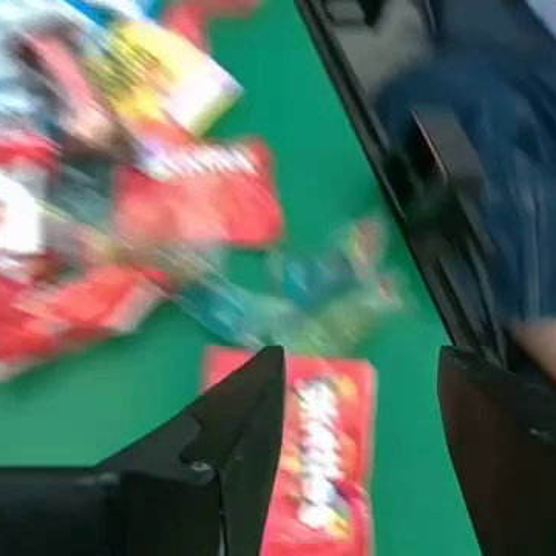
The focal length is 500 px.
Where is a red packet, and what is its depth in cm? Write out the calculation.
Position in the image: (195, 193)
Endpoints: (118, 193), (275, 193)
Apparent size = 275 − 118 = 157 px
Physical size ≈ 8.1 cm
Depth = focal length × physical size ÷ apparent size = 500 × 8.1 ÷ 157 = 25.8 cm
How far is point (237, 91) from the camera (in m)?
0.314
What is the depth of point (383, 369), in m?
0.244
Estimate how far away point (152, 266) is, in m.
0.230
